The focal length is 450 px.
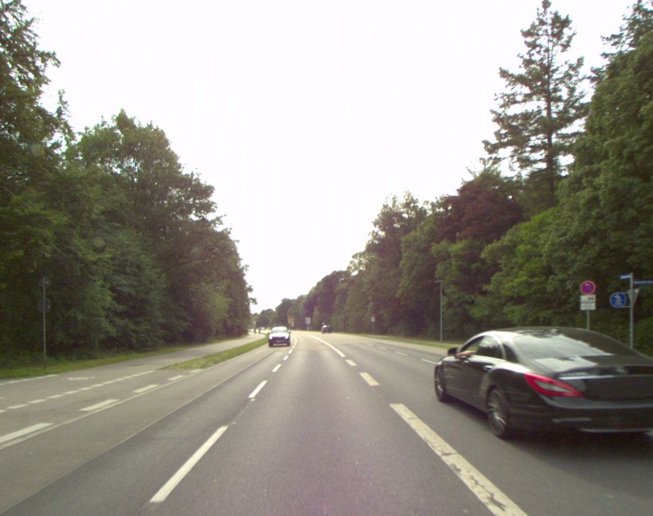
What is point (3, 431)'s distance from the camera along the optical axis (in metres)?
7.29

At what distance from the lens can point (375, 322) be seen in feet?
256

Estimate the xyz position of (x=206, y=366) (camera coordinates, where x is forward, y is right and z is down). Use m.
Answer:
(19.47, -5.42, 4.90)

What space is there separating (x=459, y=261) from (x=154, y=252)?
79.1 ft

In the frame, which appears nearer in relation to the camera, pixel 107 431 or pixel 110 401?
pixel 107 431

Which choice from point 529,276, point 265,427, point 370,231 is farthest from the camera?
point 370,231

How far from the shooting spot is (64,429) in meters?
7.54

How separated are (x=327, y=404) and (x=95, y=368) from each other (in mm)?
14033

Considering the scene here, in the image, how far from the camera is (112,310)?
88.2 feet

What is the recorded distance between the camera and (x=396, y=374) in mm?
14226

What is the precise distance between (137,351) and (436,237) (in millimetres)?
30197

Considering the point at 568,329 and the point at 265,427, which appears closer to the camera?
the point at 265,427

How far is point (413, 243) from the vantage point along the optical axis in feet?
157

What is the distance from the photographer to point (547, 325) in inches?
1038

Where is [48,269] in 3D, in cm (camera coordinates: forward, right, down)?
(2069, -1308, 59)

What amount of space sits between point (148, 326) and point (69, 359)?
8.97 metres

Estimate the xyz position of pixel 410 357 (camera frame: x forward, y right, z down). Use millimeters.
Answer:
(21642, 4071, 4878)

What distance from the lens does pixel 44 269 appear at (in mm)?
20438

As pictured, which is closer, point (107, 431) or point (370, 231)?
point (107, 431)

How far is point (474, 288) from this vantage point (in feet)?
116

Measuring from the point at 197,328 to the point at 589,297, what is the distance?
113 ft

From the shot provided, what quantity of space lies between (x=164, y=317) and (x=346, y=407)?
2931cm

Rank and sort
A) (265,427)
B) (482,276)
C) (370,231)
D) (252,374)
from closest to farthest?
(265,427), (252,374), (482,276), (370,231)
